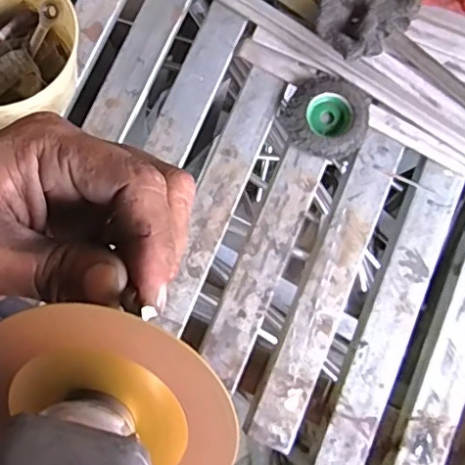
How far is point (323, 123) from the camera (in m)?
0.66
